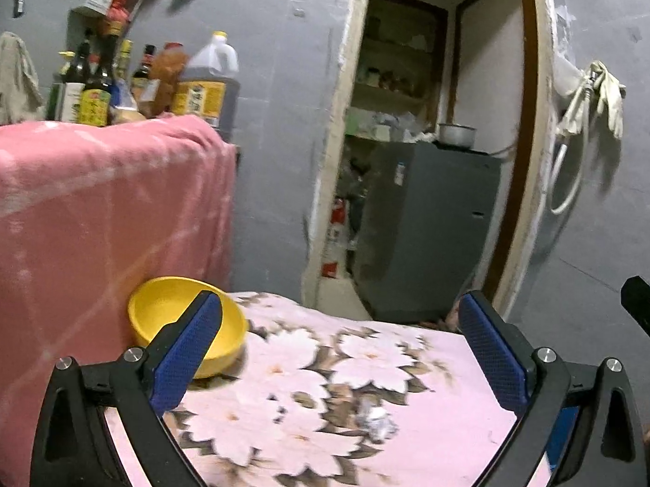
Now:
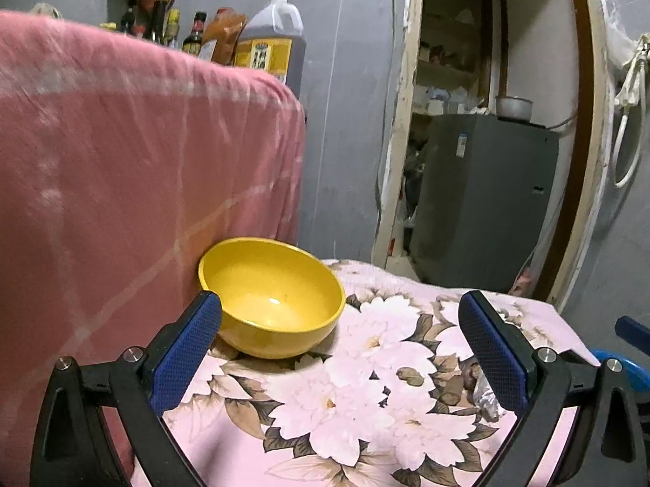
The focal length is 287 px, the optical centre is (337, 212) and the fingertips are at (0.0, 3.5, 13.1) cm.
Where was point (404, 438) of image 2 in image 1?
[291, 450]
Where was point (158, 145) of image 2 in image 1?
[88, 222]
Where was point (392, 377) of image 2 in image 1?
[288, 399]
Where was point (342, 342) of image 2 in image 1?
[249, 367]
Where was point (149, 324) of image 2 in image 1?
[94, 348]
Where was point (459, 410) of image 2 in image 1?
[346, 431]
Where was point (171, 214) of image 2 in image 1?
[103, 268]
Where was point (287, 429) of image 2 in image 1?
[197, 433]
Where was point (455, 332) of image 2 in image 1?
[352, 363]
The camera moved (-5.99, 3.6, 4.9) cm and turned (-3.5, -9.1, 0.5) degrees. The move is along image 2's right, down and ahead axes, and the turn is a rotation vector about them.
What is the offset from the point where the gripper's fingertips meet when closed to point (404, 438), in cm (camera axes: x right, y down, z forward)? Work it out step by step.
Same point in image 1: (291, 450)
Lens distortion: too large to triangulate
Estimated depth ≈ 16.4 cm
Right of the camera ≈ 5.2 cm
Down from the camera ≈ 17.3 cm
From the fingertips = (right, down, depth) − fingertips = (5.2, 17.3, 16.4) − (0.0, 3.5, 13.1) = (5.2, 13.8, 3.3) cm
Would closing now pinch that exact spot? no
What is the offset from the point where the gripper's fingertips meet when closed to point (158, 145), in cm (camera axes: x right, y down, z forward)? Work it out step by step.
Same point in image 1: (88, 222)
Lens distortion: too large to triangulate
Estimated depth ≈ 13.1 cm
Right of the camera ≈ -9.7 cm
Down from the camera ≈ -3.6 cm
From the fingertips = (right, down, depth) − fingertips = (-9.7, -3.6, 13.1) − (0.0, 3.5, 13.1) = (-9.7, -7.1, 0.0) cm
Would closing now pinch that exact spot? no
